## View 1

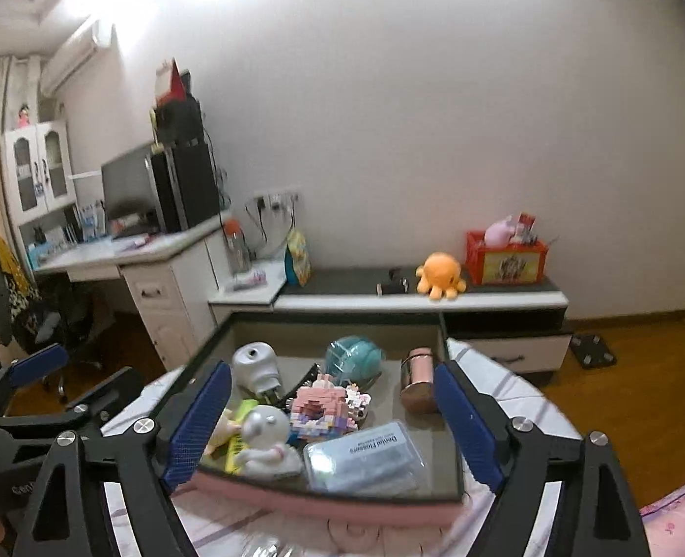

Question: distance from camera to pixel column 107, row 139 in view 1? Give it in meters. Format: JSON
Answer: {"value_m": 1.36}

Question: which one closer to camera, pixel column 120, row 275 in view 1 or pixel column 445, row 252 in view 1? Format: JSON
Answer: {"value": "pixel column 120, row 275 in view 1"}

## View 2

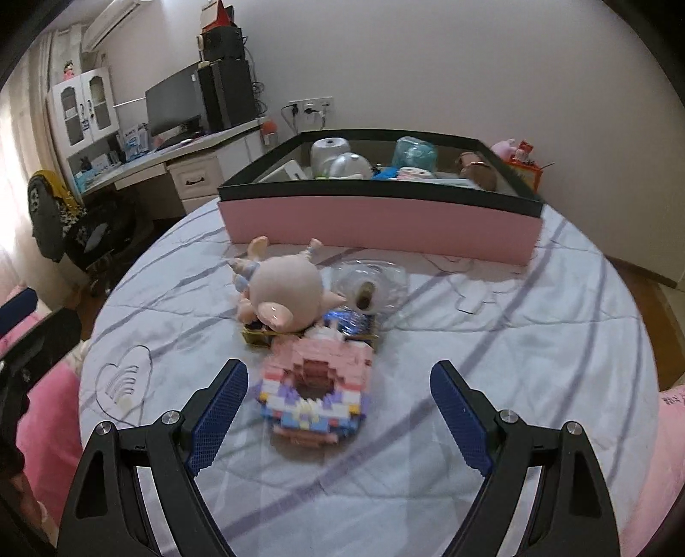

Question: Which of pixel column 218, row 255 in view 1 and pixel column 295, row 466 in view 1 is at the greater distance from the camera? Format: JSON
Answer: {"value": "pixel column 218, row 255 in view 1"}

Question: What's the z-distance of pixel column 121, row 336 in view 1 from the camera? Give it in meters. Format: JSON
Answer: {"value_m": 1.77}

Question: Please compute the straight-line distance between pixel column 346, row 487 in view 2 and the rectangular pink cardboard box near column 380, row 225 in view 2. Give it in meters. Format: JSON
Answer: {"value_m": 0.17}

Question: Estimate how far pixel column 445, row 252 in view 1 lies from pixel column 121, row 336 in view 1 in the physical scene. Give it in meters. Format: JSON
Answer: {"value_m": 2.20}

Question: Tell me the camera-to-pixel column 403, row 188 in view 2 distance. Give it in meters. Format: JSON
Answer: {"value_m": 0.17}

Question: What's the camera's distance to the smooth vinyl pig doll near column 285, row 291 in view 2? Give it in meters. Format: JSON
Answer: {"value_m": 0.12}

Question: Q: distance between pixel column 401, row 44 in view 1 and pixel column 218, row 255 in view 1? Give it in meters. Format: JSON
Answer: {"value_m": 1.24}

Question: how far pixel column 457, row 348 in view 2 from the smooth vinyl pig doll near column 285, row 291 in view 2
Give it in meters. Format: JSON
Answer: {"value_m": 0.10}

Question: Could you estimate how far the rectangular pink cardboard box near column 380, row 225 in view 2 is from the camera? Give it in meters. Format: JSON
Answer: {"value_m": 0.20}

